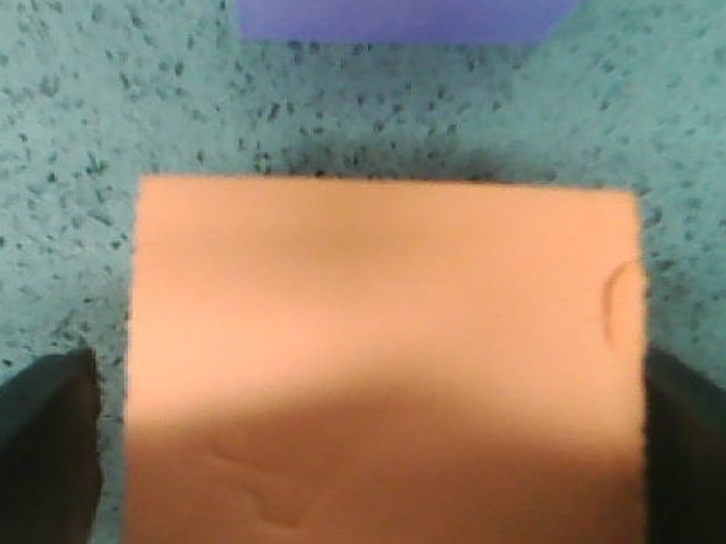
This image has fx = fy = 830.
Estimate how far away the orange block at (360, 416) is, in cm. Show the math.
Physical span ≈ 6.1 cm
Edges: (126, 416), (643, 416)
Apparent span = 643 − 126 = 517 px
Depth = focal length × physical span / apparent span = 830 × 6.1 / 517 = 9.8 cm
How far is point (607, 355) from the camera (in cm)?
10.2
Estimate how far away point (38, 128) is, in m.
0.16
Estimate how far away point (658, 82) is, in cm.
17.1
